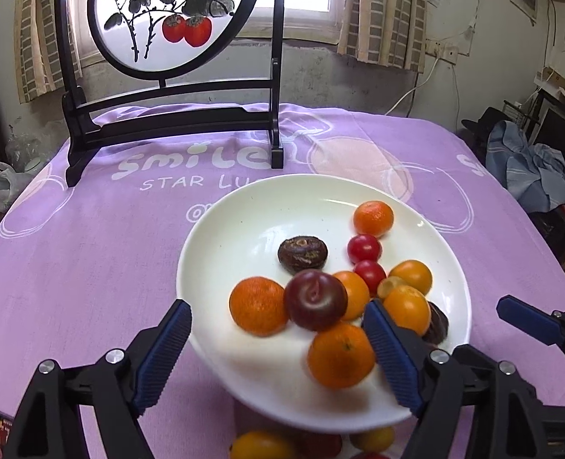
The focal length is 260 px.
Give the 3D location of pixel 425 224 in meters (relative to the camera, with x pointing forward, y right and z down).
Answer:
(0.253, 0.154, -0.006)

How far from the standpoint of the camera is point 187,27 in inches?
9.86

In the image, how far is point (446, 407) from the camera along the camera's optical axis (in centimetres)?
4.8

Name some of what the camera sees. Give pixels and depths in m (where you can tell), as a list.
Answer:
- blue cloth (533, 168)
- kumquat (262, 454): 0.106 m
- brown wrinkled fruit (302, 254): 0.215 m
- round painted screen (166, 10)
- white plate (247, 219): 0.257 m

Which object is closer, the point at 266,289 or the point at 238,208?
the point at 266,289

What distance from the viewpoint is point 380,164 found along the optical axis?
1.179ft

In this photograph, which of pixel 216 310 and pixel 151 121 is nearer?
pixel 216 310

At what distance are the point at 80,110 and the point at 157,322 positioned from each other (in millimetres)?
374

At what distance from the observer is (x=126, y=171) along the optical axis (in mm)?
331

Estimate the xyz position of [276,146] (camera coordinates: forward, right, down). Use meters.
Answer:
(0.356, -0.008, -0.117)

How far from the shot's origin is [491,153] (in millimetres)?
764

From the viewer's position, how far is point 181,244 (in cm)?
24.7

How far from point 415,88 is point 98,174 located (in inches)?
45.11

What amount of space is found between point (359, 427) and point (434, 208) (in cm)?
28.6

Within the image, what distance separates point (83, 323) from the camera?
17.3 cm

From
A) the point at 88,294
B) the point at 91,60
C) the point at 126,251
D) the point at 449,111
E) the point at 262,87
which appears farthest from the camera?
the point at 449,111

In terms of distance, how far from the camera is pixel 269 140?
0.410 m

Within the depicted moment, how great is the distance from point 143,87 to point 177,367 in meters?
1.031
